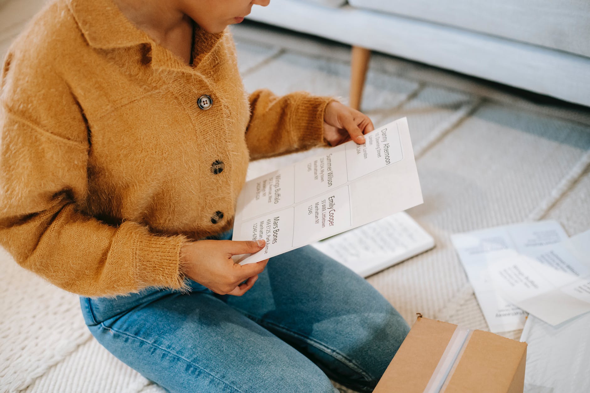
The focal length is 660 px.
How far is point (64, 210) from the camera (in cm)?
84.0
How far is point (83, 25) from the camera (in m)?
0.772
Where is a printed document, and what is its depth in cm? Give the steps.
Location: (329, 193)
Endpoints: (232, 238), (413, 156)
Size in pixels = √((413 - 232)² + (238 - 156)²) = 199 px
True size ≈ 27.2 cm
Depth = focal length × true size / size in pixels = 660 × 27.2 / 199 = 90.2 cm
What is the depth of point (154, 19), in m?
0.818
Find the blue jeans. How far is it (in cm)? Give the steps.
Location: (256, 330)
Endpoints: (93, 335), (408, 328)
Size in pixels = √((408 - 93)² + (335 - 328)²) = 315 px
True size ≈ 45.3 cm
Depth = focal length × true size / size in pixels = 660 × 45.3 / 315 = 94.9 cm
